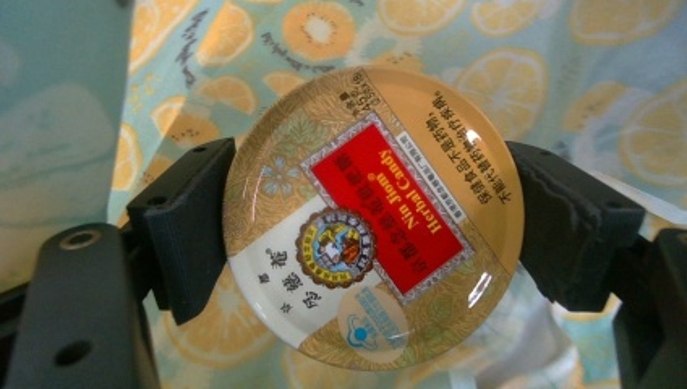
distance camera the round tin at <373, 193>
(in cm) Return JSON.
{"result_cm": 7.3}
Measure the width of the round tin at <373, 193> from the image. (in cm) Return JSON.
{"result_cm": 6.3}
